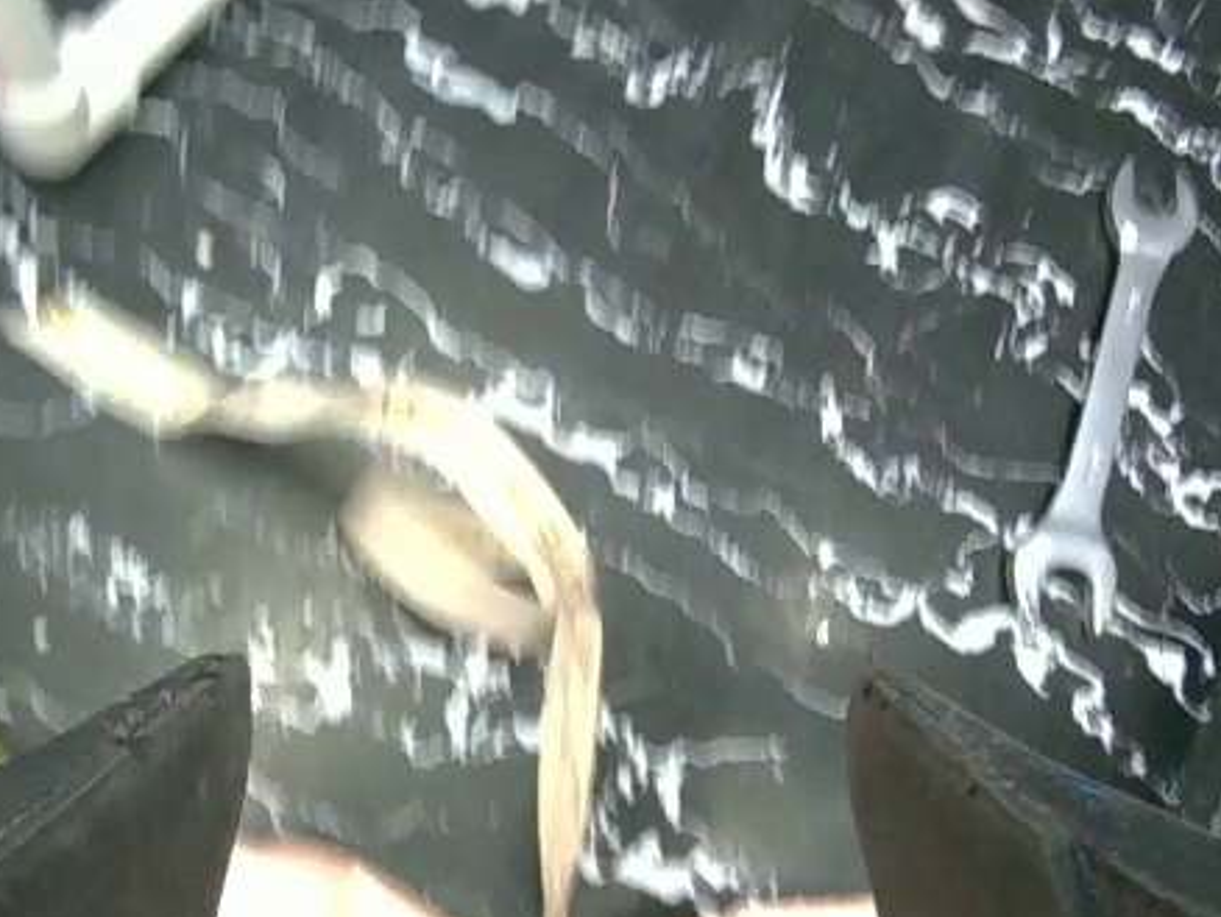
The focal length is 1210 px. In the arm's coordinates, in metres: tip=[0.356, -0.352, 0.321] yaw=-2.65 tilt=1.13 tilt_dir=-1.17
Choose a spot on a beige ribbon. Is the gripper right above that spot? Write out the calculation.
Beige ribbon: pixel (439, 547)
Spot straight below the gripper: (394, 786)
Gap right in the picture ≈ 0.013 m
Gap up in the picture ≈ 0.088 m
Picture right, in the arm's axes = (cos(yaw), sin(yaw)) = (cos(-2.65), sin(-2.65)) = (-0.882, -0.472)
Picture up, in the arm's axes = (-sin(yaw), cos(yaw)) = (0.472, -0.882)
Move = gap right · picture right + gap up · picture up = 0.013 · (-0.882, -0.472) + 0.088 · (0.472, -0.882) = (0.030, -0.084) m
Goal = tip + move = (0.356, -0.352) + (0.030, -0.084) = (0.386, -0.436) m
Distance to move = √(0.030² + (-0.084)²) = 0.089 m
Lined up (within 0.02 m)? 0.089 ≥ 0.02, so no
